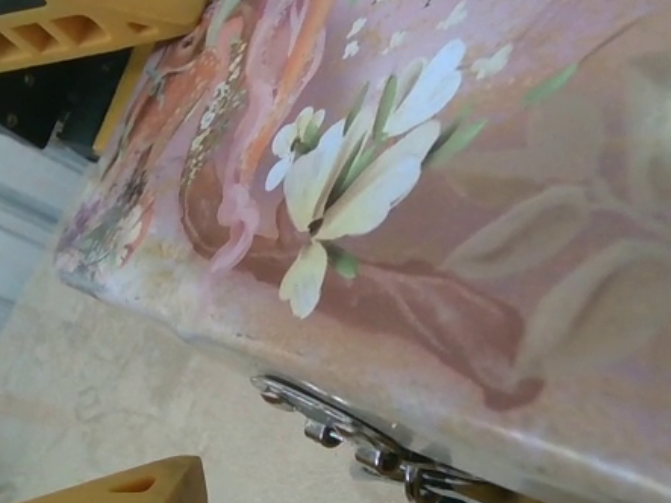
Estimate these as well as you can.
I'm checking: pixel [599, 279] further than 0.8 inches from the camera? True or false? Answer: true
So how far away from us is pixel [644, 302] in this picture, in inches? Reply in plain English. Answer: The picture puts pixel [644, 302] at a depth of 1.6 inches.
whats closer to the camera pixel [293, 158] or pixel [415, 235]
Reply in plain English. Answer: Of pixel [293, 158] and pixel [415, 235], the camera is closer to pixel [415, 235].
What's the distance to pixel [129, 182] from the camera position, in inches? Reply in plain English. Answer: The depth of pixel [129, 182] is 5.1 inches.
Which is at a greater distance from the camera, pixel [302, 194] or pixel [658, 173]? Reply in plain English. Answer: Of pixel [302, 194] and pixel [658, 173], the camera is farther from pixel [302, 194].
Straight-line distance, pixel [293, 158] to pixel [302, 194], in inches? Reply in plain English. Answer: A straight line from pixel [293, 158] to pixel [302, 194] would be 0.3 inches long.
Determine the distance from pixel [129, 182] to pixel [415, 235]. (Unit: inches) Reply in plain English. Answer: The vector from pixel [129, 182] to pixel [415, 235] has a length of 3.7 inches.
